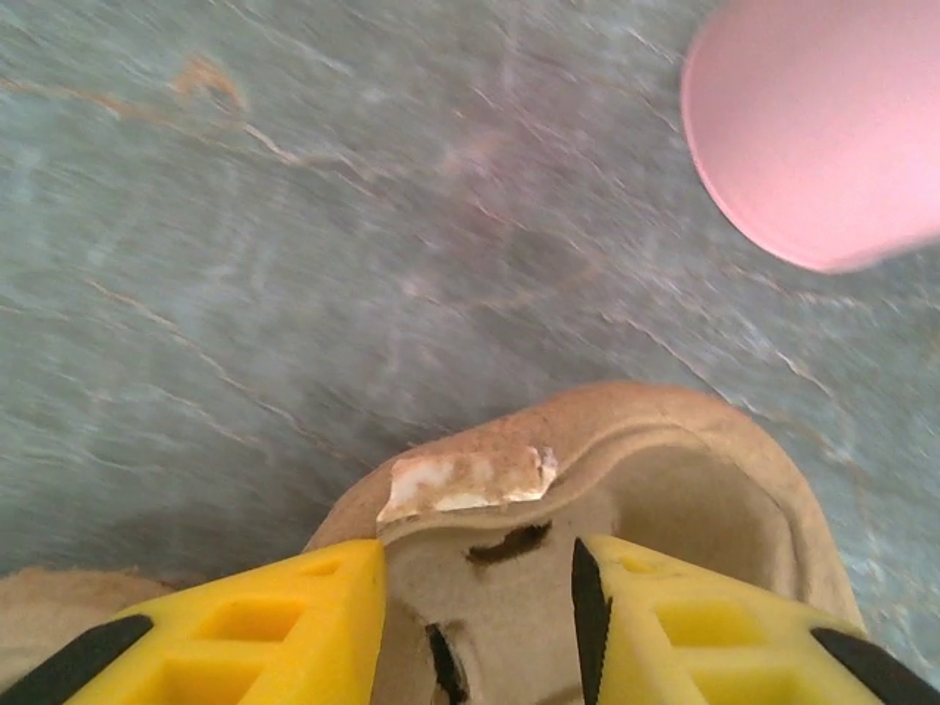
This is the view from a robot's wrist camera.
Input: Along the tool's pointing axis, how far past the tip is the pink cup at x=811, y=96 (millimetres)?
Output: 97mm.
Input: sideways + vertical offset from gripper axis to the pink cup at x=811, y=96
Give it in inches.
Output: Shift 3.5in to the right and 2.7in up.
